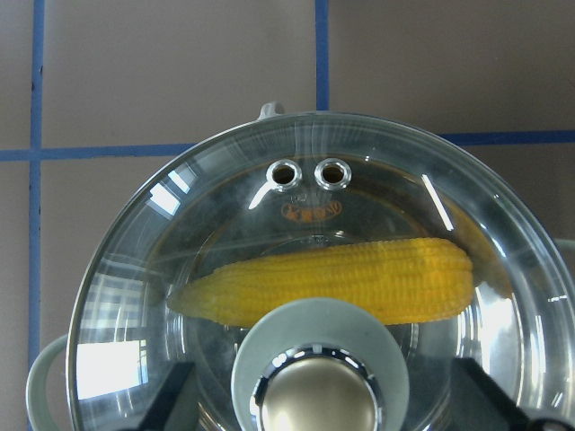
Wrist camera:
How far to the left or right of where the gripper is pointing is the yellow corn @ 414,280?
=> 5.6 centimeters right
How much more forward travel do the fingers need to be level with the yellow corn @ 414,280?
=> 7.0 centimeters
